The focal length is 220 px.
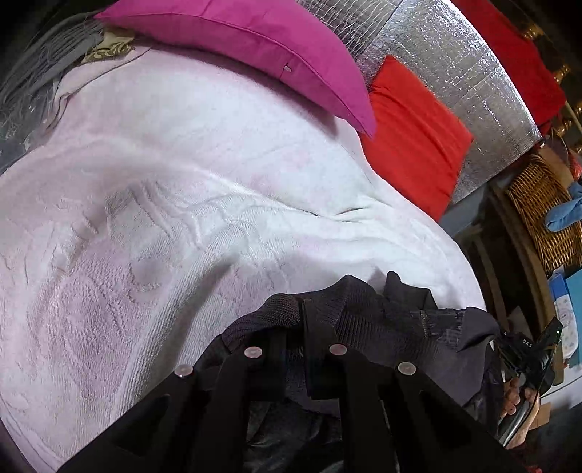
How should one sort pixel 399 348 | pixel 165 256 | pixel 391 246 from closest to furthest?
pixel 165 256
pixel 399 348
pixel 391 246

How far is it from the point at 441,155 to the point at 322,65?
50.8 cm

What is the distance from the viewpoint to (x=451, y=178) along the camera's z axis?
0.51m

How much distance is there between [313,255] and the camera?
20.6cm

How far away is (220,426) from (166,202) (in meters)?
0.17

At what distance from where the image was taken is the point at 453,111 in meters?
0.46

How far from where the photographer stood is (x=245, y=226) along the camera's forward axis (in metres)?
0.19

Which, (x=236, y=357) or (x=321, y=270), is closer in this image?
(x=236, y=357)

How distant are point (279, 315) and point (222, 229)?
0.10 metres

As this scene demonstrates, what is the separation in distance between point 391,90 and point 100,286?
25.97 inches

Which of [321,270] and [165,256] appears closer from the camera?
[165,256]

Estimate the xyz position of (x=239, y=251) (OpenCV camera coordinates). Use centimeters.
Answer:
(-3.9, 0.1, 17.0)

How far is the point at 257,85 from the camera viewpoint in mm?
194

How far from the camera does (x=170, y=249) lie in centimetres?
14.0

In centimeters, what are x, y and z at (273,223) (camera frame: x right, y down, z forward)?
(-1.5, -2.5, 20.8)

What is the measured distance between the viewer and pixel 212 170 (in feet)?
0.68

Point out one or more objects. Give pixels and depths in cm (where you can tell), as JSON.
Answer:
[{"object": "wicker basket", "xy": [542, 203]}, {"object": "red pillow", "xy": [411, 134], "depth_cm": 44.4}, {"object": "dark grey-black garment", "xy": [382, 320]}, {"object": "silver foil-covered headboard", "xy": [454, 72]}, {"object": "magenta pillow", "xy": [254, 47]}, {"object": "white textured bedspread", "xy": [163, 203], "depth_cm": 15.7}]

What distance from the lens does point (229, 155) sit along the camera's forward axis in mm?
206
